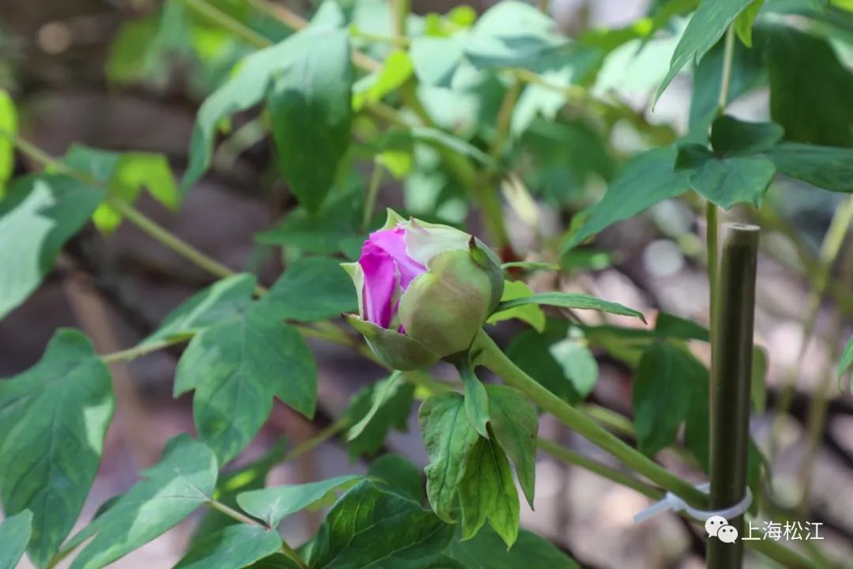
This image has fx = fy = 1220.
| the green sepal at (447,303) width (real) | 1.1 in |
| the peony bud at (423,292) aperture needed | 1.6 in |
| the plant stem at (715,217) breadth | 0.2 in |
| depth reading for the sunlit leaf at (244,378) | 17.0 in |
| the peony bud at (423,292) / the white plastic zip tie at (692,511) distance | 5.0 in |
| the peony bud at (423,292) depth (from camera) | 12.7 in |
